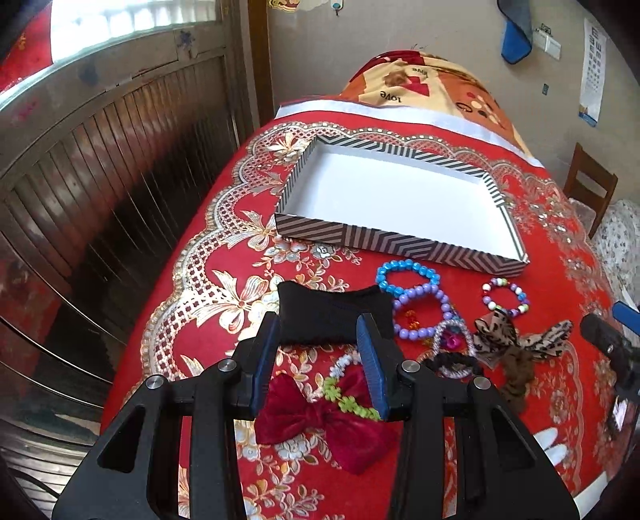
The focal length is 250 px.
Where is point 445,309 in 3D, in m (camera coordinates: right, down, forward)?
(0.131, 0.048, 0.223)

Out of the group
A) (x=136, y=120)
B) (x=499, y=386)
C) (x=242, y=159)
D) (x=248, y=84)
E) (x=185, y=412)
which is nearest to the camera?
(x=185, y=412)

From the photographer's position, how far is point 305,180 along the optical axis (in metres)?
0.357

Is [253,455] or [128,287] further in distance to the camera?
[128,287]

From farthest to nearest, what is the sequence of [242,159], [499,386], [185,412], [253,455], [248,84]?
[248,84], [242,159], [499,386], [253,455], [185,412]

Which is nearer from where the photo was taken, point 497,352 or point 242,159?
point 497,352

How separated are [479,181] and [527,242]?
5.86 inches

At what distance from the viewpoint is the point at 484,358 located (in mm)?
196

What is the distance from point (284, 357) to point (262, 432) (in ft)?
0.235

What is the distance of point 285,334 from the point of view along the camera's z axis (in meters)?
0.198

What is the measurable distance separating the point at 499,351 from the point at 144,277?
53.1 centimetres

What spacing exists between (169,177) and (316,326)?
0.411 metres

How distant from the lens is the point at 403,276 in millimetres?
258

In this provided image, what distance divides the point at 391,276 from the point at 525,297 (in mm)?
189

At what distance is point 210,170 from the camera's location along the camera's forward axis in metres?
0.547

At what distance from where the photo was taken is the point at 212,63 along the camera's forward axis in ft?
1.334

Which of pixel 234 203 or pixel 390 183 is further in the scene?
pixel 390 183

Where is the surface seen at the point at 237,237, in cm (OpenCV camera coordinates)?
(-10.0, -3.1, 29.6)

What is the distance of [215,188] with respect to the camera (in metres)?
0.364

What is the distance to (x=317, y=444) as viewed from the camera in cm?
16.0

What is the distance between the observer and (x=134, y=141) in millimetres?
281

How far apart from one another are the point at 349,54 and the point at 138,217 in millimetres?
754

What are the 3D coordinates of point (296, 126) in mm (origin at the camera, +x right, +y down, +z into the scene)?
(-42, -274, 443)
